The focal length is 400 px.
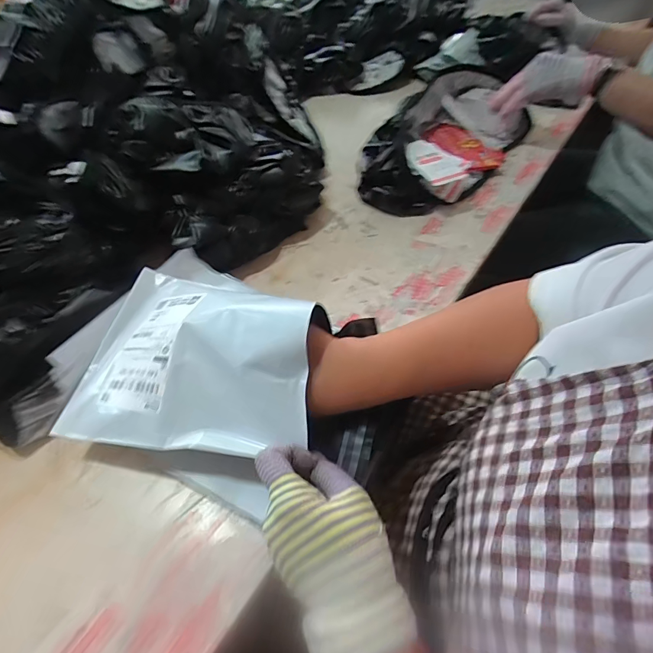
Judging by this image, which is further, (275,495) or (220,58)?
(220,58)

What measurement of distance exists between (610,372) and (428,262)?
1.125 ft

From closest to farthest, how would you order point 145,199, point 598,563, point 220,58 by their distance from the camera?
point 598,563, point 145,199, point 220,58

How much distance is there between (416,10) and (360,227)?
0.700 meters

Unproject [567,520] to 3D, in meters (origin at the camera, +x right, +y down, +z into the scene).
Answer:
(0.133, 0.107, 0.219)

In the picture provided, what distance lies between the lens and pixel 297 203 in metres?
0.574

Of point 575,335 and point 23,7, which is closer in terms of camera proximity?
point 575,335

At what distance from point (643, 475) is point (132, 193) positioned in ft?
1.831

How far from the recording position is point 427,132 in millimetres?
765

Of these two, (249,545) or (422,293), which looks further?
(422,293)

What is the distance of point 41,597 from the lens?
338mm

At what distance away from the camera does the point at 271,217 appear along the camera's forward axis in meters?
0.564

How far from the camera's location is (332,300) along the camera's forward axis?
1.728 ft

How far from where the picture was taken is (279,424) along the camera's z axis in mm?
326

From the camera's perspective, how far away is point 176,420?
1.135ft

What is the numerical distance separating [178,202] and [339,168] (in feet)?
0.990

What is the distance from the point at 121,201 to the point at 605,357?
531 millimetres

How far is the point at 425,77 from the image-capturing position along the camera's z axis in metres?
0.880

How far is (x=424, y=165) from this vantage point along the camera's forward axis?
0.616 m

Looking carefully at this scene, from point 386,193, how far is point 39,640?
644mm

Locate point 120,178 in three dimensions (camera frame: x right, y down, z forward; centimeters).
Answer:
(-26.3, -18.8, 50.6)

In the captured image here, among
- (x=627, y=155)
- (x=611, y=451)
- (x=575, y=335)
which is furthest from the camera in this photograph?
(x=627, y=155)

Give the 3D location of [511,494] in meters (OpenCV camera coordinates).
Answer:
(0.120, 0.108, 0.257)
